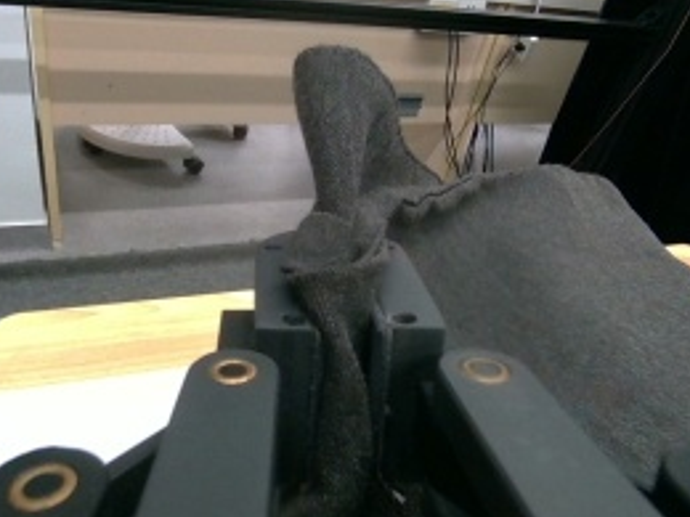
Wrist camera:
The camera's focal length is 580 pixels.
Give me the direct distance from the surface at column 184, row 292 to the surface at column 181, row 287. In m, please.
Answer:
I get 0.02m.
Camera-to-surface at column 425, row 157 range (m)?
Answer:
The camera is 1.85m from the surface at column 425, row 157.
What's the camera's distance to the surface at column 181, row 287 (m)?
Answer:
Maybe 1.38m.
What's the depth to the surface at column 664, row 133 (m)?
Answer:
I'd say 1.55m.
